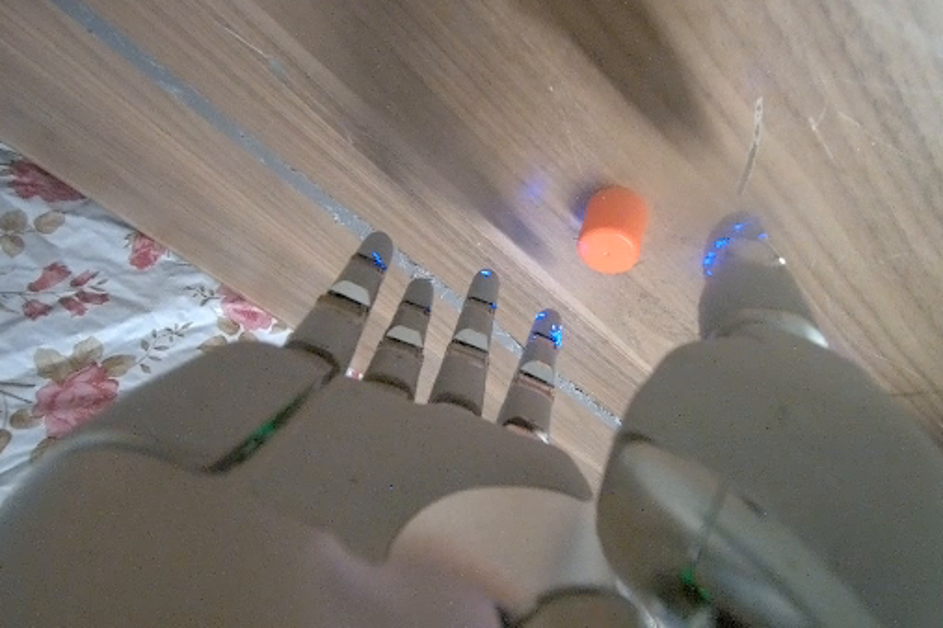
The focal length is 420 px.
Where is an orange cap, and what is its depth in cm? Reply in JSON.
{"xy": [618, 210], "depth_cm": 17.4}
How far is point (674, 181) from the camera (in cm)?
17.0
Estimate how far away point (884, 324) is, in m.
0.19
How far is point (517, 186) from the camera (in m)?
0.20
